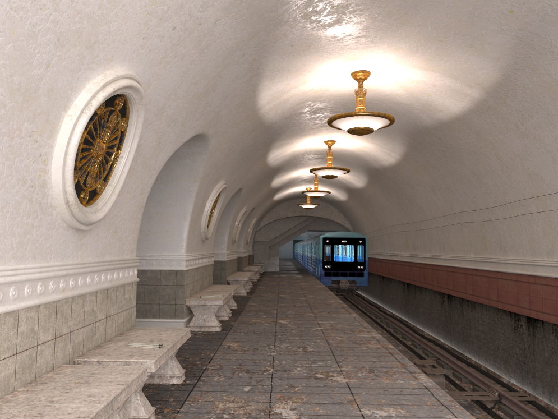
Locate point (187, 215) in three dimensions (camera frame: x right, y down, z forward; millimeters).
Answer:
(-1473, 90, 8006)

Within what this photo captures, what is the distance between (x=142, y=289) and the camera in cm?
797

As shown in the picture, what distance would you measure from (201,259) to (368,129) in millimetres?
4186

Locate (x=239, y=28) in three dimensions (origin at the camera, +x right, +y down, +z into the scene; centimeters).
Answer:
(-38, -174, 478)

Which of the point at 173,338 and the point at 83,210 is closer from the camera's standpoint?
the point at 83,210

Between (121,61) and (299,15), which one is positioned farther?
(299,15)

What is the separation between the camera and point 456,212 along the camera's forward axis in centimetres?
1103

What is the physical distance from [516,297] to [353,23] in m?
5.59

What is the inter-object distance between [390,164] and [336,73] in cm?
579

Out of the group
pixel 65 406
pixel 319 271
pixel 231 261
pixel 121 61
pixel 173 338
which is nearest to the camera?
pixel 65 406

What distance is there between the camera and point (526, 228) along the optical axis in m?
8.08

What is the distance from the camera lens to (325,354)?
20.8 ft

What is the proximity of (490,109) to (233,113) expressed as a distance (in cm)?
371

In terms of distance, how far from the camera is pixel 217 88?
5689mm

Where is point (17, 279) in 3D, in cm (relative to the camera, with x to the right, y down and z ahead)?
(-151, 41, 287)

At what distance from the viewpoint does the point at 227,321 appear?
9045mm

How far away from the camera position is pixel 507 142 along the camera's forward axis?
754 centimetres

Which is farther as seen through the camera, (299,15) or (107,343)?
(299,15)

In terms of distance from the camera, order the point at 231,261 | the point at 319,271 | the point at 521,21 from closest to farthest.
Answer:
the point at 521,21
the point at 231,261
the point at 319,271

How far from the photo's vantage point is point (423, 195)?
499 inches

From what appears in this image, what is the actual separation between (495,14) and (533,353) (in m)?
5.61

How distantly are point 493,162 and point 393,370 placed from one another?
4.40 meters

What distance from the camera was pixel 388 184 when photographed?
1476 centimetres
